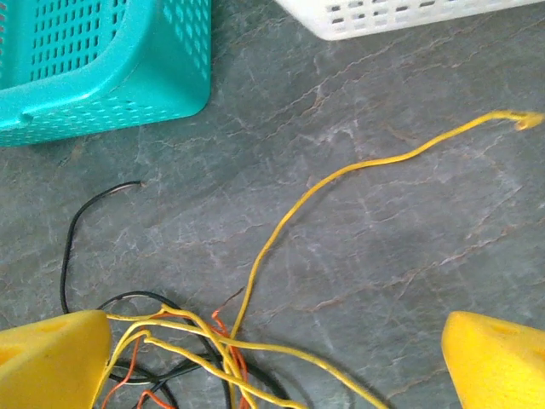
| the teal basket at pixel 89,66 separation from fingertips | 11 cm |
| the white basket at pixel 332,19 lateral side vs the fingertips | Right |
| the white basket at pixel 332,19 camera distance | 16 cm |
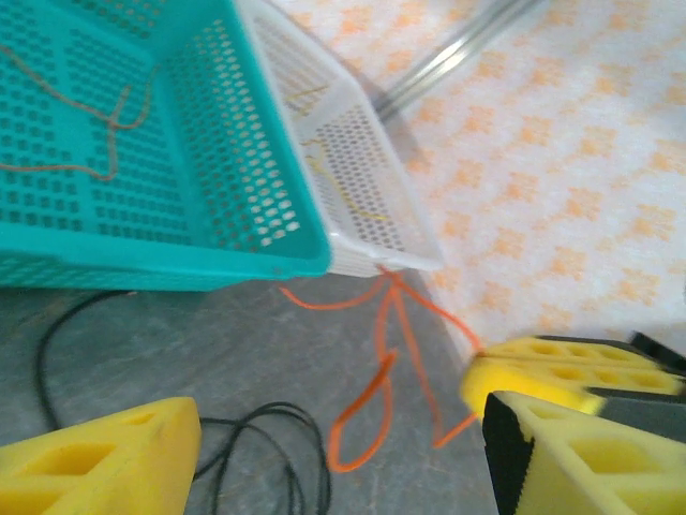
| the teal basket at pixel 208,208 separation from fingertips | 32 cm |
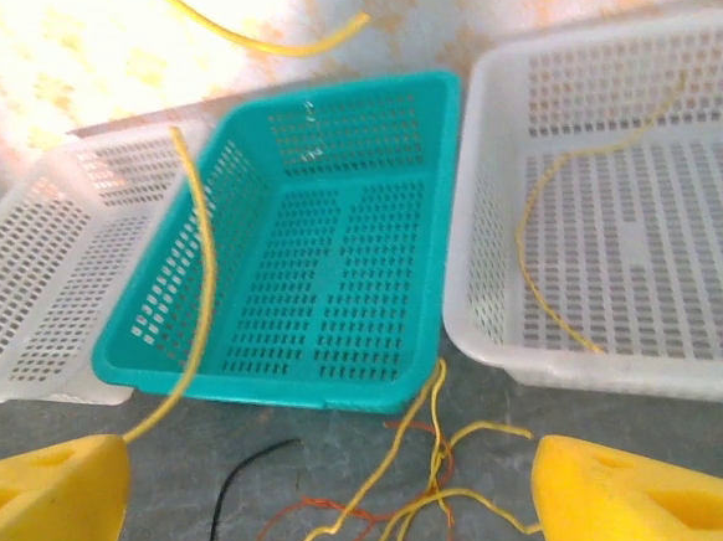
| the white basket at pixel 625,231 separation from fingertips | 41 cm |
